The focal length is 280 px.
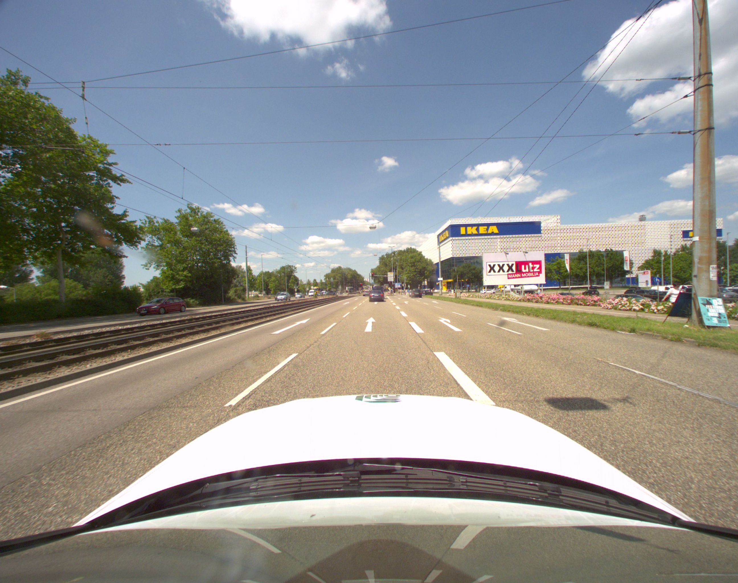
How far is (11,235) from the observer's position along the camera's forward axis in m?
18.8

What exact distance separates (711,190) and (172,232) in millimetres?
48455

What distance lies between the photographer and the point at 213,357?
6.51 meters

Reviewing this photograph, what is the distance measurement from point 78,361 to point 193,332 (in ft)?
13.3

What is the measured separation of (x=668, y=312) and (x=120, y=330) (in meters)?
21.3

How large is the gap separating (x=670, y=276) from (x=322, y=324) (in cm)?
9992

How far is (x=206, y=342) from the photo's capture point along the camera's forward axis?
8538 mm

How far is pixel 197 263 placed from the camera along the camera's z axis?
40133 mm

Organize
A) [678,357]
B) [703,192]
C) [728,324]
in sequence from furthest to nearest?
[728,324] > [703,192] > [678,357]

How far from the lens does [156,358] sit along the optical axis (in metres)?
6.63

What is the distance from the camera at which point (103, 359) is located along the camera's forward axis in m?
6.52

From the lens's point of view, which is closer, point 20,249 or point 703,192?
point 703,192

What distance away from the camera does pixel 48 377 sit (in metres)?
5.23

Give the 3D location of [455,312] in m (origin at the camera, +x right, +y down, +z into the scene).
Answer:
(5.11, 1.40, 17.38)

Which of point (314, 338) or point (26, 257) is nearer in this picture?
point (314, 338)

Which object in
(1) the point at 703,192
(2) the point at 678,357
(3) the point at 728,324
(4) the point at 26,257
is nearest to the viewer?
(2) the point at 678,357

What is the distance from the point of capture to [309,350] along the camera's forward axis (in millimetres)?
7022

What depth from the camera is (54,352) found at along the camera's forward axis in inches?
305

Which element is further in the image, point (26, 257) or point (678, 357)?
point (26, 257)

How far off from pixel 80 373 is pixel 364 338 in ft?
20.4

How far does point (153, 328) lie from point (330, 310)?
34.4 feet

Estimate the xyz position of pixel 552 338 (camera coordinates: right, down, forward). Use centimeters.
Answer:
(521, 141, 806)

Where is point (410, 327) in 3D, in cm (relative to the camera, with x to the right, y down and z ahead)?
(141, 144, 1081)
